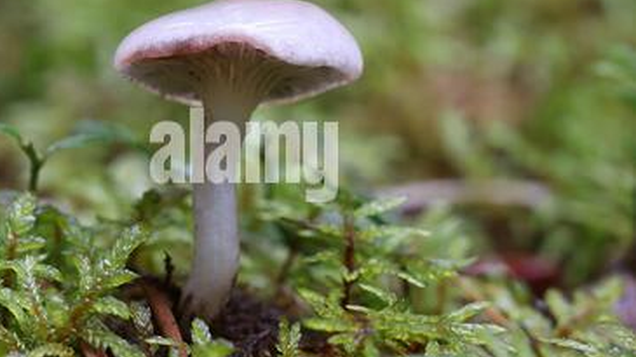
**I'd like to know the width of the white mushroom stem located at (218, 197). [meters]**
0.006m

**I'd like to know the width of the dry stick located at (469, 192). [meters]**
0.005m

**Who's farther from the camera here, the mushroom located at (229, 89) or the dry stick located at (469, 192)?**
the dry stick

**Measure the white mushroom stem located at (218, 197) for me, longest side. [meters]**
0.037m

